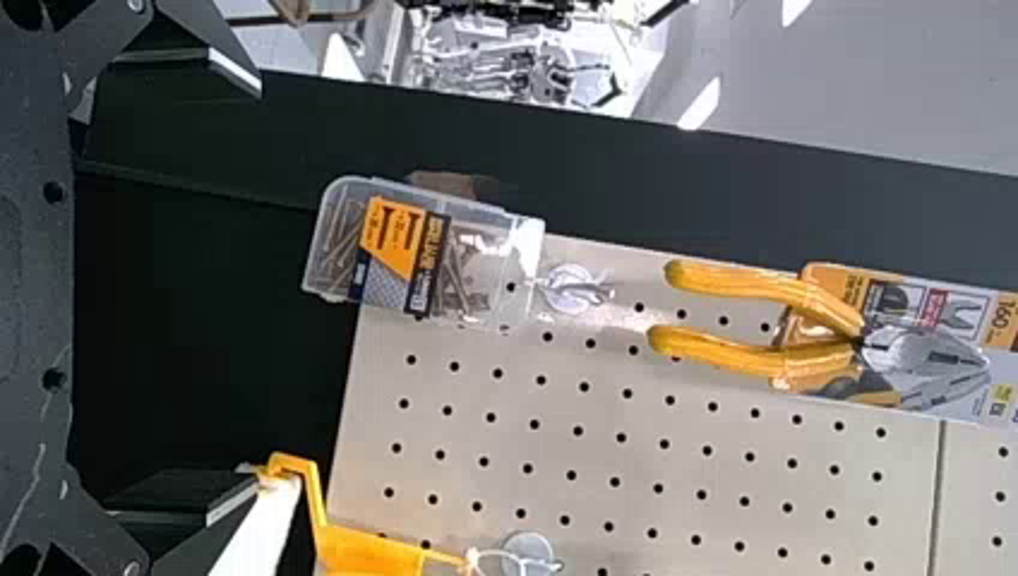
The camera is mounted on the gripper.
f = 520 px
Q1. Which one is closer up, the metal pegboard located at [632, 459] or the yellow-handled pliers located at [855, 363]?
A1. the yellow-handled pliers

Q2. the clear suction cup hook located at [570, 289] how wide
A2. roughly 33 mm

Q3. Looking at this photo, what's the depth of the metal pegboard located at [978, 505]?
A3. roughly 345 mm

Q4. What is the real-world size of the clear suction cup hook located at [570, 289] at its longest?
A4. roughly 51 mm

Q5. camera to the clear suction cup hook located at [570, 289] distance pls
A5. roughly 353 mm

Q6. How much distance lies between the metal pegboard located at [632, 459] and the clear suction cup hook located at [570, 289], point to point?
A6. roughly 121 mm

